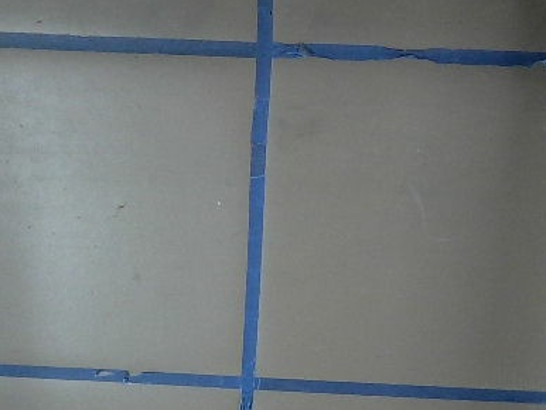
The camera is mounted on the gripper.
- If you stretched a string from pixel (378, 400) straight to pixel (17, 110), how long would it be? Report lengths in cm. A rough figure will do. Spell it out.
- thirty-three centimetres
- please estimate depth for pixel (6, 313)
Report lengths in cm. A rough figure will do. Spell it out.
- forty-seven centimetres
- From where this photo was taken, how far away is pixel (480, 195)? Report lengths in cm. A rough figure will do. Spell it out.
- forty-five centimetres
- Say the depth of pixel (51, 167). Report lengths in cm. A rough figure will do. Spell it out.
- forty-five centimetres
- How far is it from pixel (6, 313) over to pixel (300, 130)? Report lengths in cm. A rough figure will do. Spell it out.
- twenty-five centimetres
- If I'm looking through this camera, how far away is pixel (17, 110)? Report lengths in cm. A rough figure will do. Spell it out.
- forty-four centimetres
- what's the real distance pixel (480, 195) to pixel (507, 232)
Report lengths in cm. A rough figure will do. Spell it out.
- three centimetres
